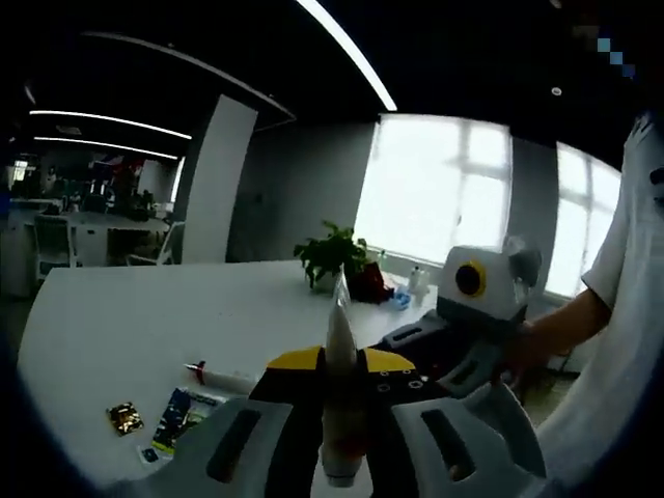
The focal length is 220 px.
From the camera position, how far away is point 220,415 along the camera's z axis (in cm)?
4.9

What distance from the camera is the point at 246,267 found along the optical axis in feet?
4.053

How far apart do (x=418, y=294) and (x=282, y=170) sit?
2829mm

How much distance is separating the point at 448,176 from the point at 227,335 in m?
2.526

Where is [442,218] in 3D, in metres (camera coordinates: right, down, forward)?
(1.180, -0.336, 2.238)

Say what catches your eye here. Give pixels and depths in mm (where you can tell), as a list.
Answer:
- white table (157, 312): 480 mm
- small red-capped tube (213, 375): 318 mm
- potted plant (332, 254): 1066 mm
- gold foil packet (126, 418)
- blue-green sachet (177, 430)

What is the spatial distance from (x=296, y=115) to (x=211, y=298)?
328.1 cm

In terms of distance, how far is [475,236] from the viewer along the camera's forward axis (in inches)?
80.74

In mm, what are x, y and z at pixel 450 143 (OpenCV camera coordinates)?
(1356, -1244, 2142)

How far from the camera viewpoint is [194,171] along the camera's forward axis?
2209 mm

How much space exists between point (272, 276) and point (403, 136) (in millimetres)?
2329

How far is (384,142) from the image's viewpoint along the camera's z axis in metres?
2.550

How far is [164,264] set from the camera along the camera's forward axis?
154.2cm

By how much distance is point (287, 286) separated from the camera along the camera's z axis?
106.0 centimetres

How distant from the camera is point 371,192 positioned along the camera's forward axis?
2.637 metres

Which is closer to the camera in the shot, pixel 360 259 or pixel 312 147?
pixel 360 259

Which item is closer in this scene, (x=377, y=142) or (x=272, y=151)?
(x=377, y=142)
